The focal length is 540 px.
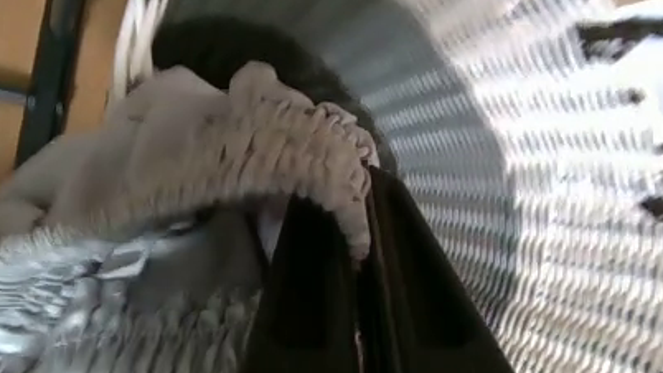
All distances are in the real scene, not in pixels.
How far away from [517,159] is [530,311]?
0.140 meters

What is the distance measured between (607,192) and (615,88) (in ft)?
0.294

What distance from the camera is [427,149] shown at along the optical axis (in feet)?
1.871

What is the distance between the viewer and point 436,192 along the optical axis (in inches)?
23.20

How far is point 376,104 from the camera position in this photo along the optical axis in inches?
22.38

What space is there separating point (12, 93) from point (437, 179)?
17.39 inches

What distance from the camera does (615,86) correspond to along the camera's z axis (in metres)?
0.382

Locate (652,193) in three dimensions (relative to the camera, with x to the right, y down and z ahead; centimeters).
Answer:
(23.5, 0.6, 39.7)

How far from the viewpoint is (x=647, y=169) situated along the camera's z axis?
39.4cm

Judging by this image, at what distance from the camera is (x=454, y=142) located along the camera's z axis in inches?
21.42

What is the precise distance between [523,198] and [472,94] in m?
0.109

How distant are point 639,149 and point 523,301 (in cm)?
17.8

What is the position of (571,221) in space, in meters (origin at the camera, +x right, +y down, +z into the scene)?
(0.208, 0.031, 0.468)

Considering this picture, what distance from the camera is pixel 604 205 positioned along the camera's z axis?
435 millimetres

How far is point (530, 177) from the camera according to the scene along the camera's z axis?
49.5 cm

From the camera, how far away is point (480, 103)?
0.494 m

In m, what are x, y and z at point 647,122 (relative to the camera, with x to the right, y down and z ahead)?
(0.219, -0.044, 0.377)
